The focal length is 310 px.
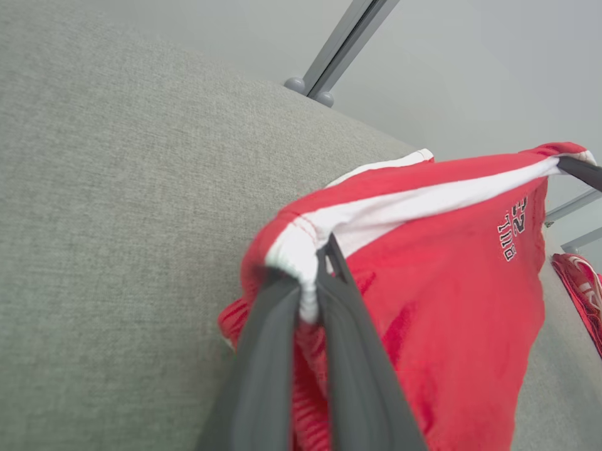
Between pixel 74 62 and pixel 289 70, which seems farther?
pixel 289 70

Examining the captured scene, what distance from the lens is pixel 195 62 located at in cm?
23.5

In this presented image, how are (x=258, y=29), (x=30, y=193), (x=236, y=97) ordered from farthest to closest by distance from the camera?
(x=258, y=29) → (x=236, y=97) → (x=30, y=193)

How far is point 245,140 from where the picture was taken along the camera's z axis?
0.208 metres

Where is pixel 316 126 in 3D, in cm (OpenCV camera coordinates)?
(1.4, -8.9, 27.2)

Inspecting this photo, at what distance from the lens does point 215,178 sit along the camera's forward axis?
0.576 feet

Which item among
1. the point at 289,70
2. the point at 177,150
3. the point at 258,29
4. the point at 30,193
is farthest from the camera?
the point at 289,70

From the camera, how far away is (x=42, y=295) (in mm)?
109

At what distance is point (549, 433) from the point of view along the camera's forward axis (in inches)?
8.27

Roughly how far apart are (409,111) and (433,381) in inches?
24.45

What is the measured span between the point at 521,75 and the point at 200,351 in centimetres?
77.7

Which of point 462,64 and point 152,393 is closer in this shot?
point 152,393

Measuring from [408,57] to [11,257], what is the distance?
2.077ft

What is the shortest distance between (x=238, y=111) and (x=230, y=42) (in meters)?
0.369

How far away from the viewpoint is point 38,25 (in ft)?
0.582

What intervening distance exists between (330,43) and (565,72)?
1.687 feet

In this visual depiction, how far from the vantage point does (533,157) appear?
24.2 cm

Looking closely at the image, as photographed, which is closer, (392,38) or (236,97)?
(236,97)

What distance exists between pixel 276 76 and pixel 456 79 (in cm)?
36.5

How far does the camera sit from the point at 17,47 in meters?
0.159

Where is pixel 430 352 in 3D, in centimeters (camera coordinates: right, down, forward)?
(7.4, 7.3, 17.2)

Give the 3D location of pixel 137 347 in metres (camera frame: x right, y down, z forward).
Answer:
(-0.060, 0.045, 0.115)

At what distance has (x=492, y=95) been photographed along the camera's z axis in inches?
25.02
